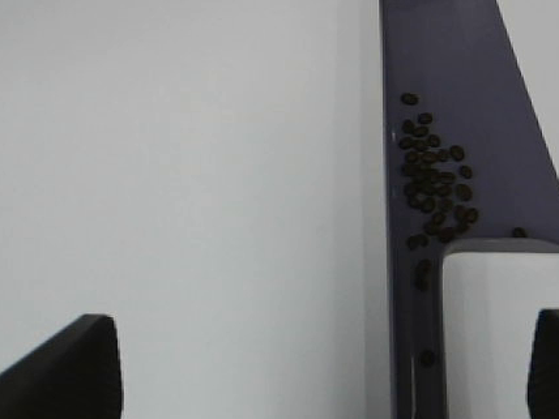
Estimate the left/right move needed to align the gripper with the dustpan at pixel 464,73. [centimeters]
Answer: 10.5 cm right
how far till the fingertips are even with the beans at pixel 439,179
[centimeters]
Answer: About 29.4 cm
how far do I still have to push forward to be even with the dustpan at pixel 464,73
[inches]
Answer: About 14.0 in
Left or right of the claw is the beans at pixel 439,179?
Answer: Right
